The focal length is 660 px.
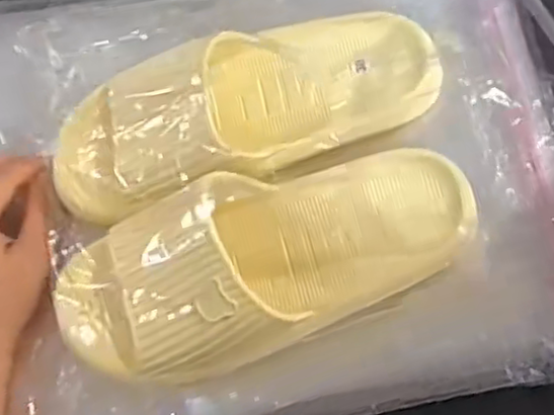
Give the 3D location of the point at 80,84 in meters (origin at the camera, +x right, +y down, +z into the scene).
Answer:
(-0.120, -0.081, 0.456)

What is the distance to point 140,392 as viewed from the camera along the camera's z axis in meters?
0.416

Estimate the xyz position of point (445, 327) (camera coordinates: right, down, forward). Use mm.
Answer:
(100, 70, 379)

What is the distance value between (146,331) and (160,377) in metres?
0.031

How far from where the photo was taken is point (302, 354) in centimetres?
39.8

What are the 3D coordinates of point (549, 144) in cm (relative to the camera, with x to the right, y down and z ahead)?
(17.5, -4.0, 39.5)

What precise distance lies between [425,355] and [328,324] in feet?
0.196

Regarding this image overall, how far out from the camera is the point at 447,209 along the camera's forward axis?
38.4 centimetres

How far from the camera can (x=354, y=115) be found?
1.449 ft

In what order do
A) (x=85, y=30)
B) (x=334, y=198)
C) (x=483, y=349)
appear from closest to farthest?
1. (x=483, y=349)
2. (x=334, y=198)
3. (x=85, y=30)

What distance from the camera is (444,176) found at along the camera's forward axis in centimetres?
38.6

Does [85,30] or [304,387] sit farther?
[85,30]

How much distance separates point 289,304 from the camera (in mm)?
412

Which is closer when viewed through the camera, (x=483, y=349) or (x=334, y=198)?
(x=483, y=349)

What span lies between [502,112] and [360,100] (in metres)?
0.096

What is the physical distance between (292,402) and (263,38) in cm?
22.9

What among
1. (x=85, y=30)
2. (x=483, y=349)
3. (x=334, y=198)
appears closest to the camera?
(x=483, y=349)

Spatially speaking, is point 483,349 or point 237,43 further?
point 237,43

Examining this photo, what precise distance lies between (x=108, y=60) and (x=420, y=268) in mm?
242

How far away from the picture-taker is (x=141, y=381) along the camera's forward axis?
0.416 metres

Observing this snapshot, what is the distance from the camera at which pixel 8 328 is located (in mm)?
454

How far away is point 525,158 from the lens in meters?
0.399
